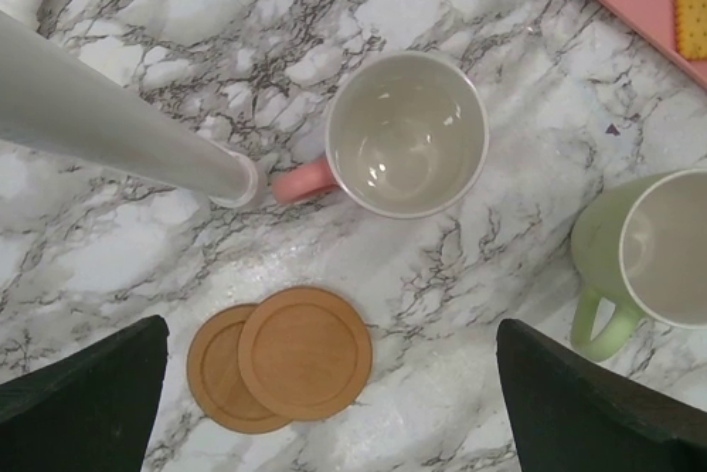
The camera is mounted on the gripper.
**To stop the pale green mug near 680,248 from being pushed sideways into the pink mug near 405,121, which side of the pale green mug near 680,248 should a stopper go on, right or left, as the camera sees it?**
left

**If the pink mug near 405,121 tows the pale green mug near 680,248 behind it, which way is the pair heading in the image, right or left?**
left

